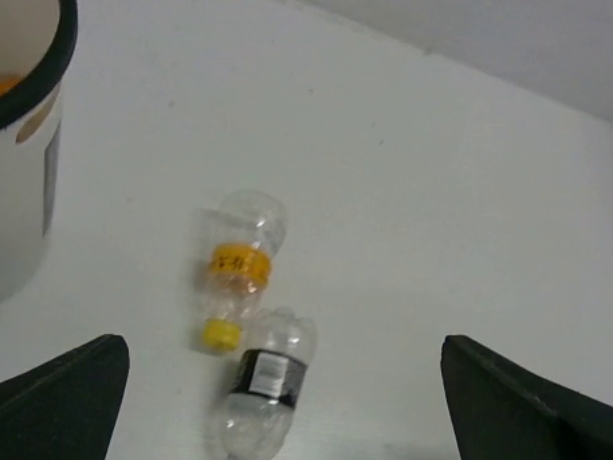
As pictured, are the gripper fingers to the left or the right of the shorter orange-topped bottle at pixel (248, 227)?
right
gripper close to the black label at pixel (268, 374): should it move right or left to line up?
left
Right or left — which way should the gripper go to back away from the yellow label at pixel (244, 260)?
right
Moving forward 40cm, would the gripper's fingertips stop short of the shorter orange-topped bottle? True or false?
False
